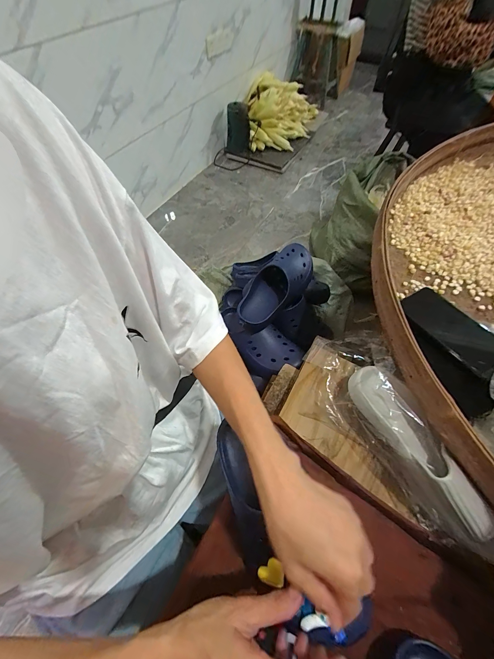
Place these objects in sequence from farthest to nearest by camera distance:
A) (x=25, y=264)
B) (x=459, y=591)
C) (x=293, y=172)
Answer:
(x=293, y=172) → (x=459, y=591) → (x=25, y=264)

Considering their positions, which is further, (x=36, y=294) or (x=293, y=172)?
(x=293, y=172)

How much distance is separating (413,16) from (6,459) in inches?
71.67

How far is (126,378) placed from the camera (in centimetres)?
25.2

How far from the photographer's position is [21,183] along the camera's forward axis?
0.164m

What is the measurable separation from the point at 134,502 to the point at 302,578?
0.826 feet

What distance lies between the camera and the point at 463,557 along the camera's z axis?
351mm

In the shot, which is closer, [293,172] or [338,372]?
[338,372]

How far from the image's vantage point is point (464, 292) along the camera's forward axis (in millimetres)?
523

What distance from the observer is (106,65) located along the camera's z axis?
1330 mm

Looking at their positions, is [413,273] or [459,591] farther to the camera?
[413,273]

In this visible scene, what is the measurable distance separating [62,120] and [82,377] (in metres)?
0.180

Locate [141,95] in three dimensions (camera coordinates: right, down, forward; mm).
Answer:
(-554, -1230, 1452)

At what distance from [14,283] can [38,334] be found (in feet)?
0.118

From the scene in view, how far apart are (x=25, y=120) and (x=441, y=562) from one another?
588 mm

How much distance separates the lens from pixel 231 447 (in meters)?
0.375

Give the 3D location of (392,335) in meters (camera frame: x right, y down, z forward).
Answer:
(0.219, 0.009, 0.415)

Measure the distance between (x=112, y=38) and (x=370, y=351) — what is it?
1.789 m

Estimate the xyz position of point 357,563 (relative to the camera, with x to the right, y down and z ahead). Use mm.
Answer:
(86, 182, 215)

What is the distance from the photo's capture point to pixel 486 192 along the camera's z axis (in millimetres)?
668

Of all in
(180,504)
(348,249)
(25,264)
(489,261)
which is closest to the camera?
(25,264)

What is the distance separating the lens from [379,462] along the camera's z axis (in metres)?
0.405

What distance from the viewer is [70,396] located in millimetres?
209
